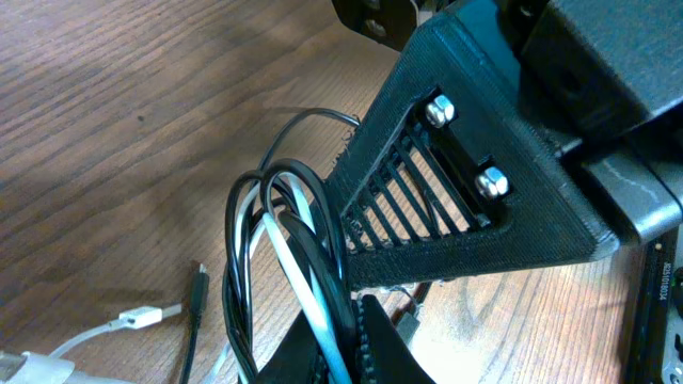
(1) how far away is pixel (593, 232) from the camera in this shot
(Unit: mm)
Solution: 66 millimetres.
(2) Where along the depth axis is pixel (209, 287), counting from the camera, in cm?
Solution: 20.9 centimetres.
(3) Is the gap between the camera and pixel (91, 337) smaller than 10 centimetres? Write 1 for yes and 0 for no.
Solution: 0
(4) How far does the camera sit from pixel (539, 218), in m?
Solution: 0.071 metres.
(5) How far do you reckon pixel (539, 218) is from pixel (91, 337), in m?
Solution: 0.217 metres.
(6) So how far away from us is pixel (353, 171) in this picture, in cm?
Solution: 9.7 centimetres.
